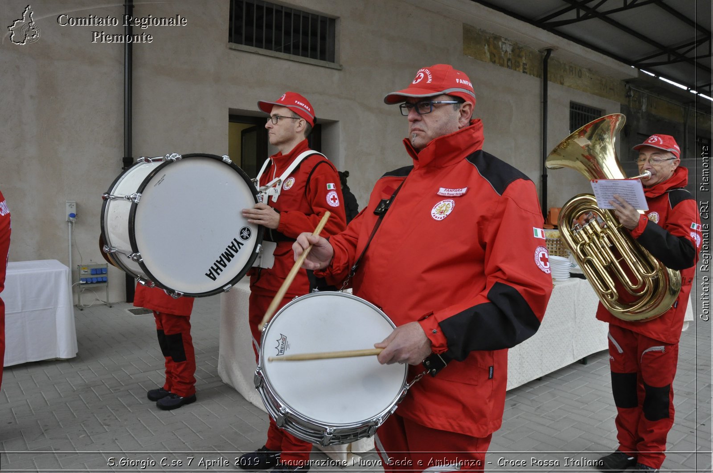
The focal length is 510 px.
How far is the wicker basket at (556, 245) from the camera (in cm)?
586.3
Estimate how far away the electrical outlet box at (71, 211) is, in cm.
675.4
